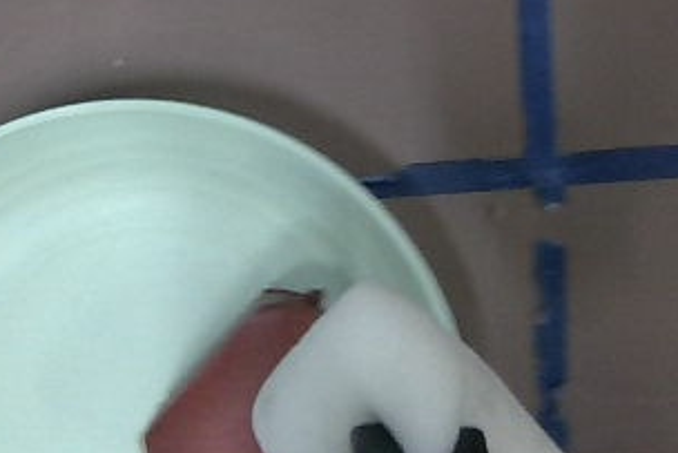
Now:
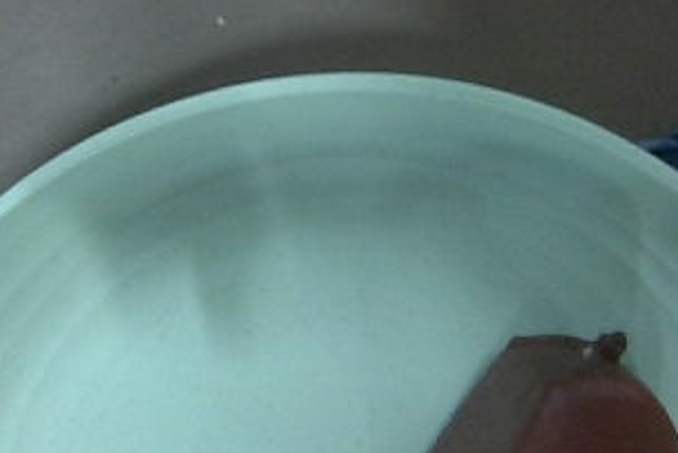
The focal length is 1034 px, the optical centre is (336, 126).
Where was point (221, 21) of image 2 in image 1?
[122, 62]
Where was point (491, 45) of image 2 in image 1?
[283, 102]
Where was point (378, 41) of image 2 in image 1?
[212, 90]
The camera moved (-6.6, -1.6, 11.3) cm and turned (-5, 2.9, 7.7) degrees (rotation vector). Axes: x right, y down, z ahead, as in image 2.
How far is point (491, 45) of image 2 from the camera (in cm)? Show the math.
Match in image 1: (283, 102)
Lens distortion: small
With the camera's turn undone = (283, 102) rotated by (5, -2.9, -7.7) degrees = (221, 22)
Disparity in x = 221 - 491 = -270 px
Pixels from centre = 221 - 336 = -115 px
Depth = (focal length × move right - pixels from centre × move ahead) / disparity = (1034 × (-6.6) - (-115) × 11.3) / (-270) = (-6824.4 - (-1299.5)) / (-270) = -5524.9 / (-270) = 20.5 cm
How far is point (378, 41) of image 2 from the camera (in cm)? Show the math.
Match in image 1: (212, 90)
Lens distortion: small
With the camera's turn undone = (212, 90) rotated by (5, -2.9, -7.7) degrees = (148, 20)
Disparity in x = 148 - 378 = -230 px
Pixels from centre = 148 - 336 = -188 px
Depth = (focal length × move right - pixels from centre × move ahead) / disparity = (1034 × (-6.6) - (-188) × 11.3) / (-230) = (-6824.4 - (-2124.4)) / (-230) = -4700 / (-230) = 20.4 cm
